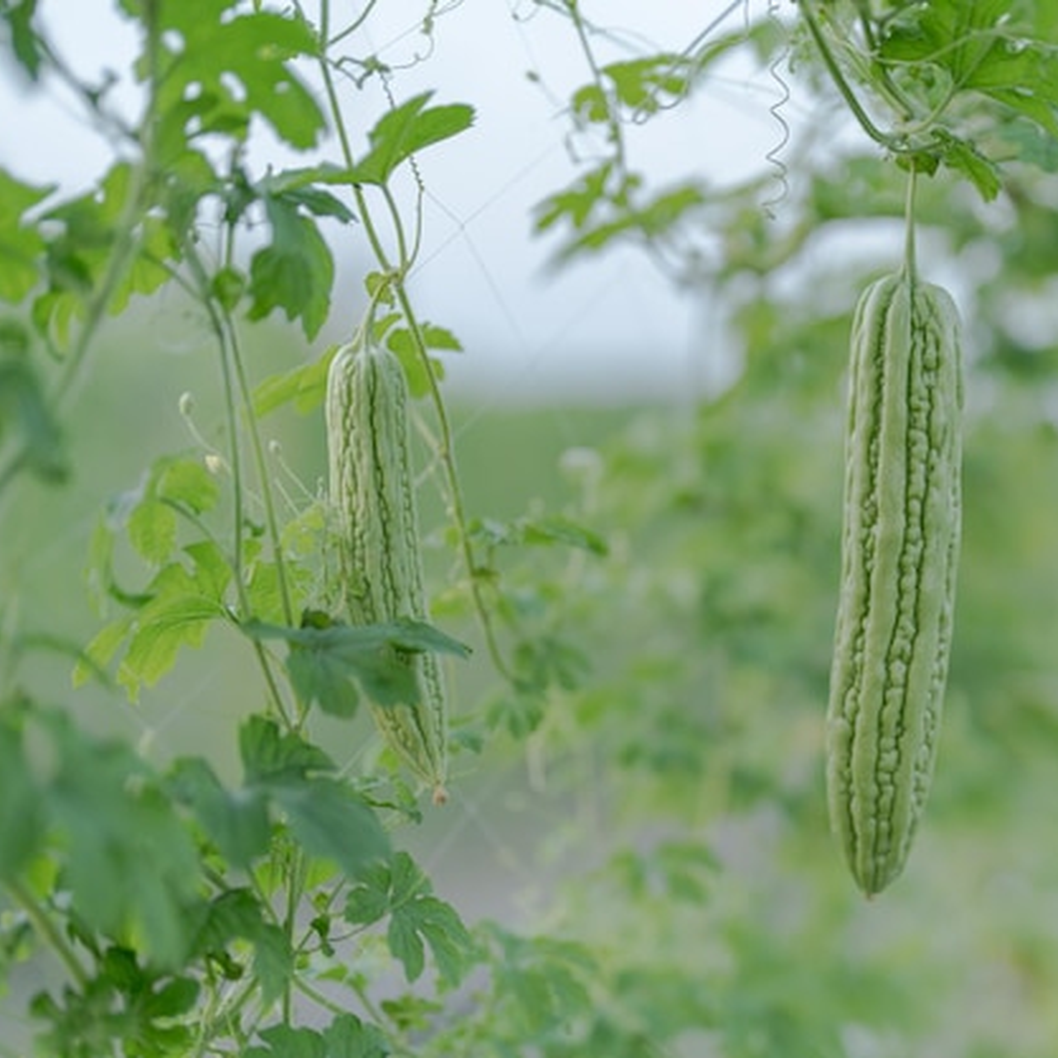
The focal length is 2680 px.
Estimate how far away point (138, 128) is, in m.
1.022
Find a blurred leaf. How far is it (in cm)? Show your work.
Pixel: (356, 660)
Edges: (244, 630), (468, 655)
Size in the image = √((468 − 244)² + (655 − 630)²) = 225 px
Actual size ≈ 9.2 cm
Depth = focal length × actual size ÷ size in the image = 2680 × 9.2 ÷ 225 = 109.6 cm
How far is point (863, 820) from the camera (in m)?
1.196
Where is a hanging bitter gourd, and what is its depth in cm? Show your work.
Pixel: (894, 569)
Edges: (868, 894), (909, 265)
Size in the image = √((909 − 868)² + (894 − 265)²) = 630 px
Actual size ≈ 27.4 cm
Depth = focal length × actual size ÷ size in the image = 2680 × 27.4 ÷ 630 = 116.6 cm
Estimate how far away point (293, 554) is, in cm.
117.8
